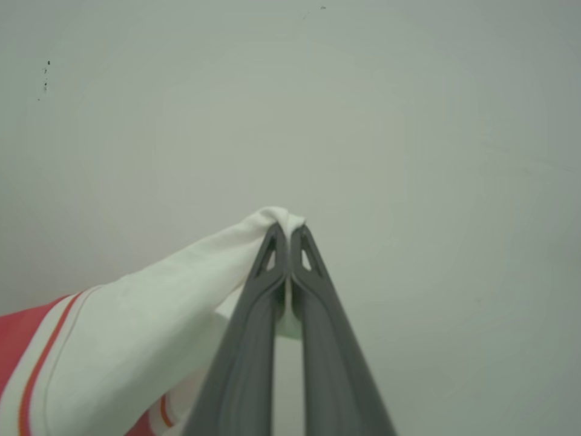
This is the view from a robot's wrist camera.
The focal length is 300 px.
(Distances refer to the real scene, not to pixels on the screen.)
Q1. How far is the point at (x=9, y=201) to the point at (x=568, y=177)? Tell me briefly.
A1. Around 0.649 metres.

Q2. How far is the point at (x=199, y=94) to the point at (x=270, y=141)? Tell me briefly.
A2. Around 0.099 metres.

Q3. How far is the point at (x=416, y=253) to the point at (x=155, y=209)? Tell me briefly.
A3. Around 0.298 metres.

Q4. At what distance from the camera does the point at (x=199, y=94) appear? Tell me briefly.
A4. I'd estimate 0.334 metres.

Q5. I'd like the distance from the camera to the point at (x=498, y=258). Tell me briefly.
A5. Roughly 0.318 metres from the viewpoint.

Q6. Estimate how far from the lens the point at (x=270, y=141) is. Tell me briefly.
A6. Maybe 0.331 metres.

Q7. distance camera the point at (x=9, y=201)
Tell me briefly.
A7. Close to 0.353 metres.

Q8. Camera distance of the point at (x=568, y=177)? Tell me briefly.
A8. The camera is 0.310 metres from the point at (x=568, y=177).

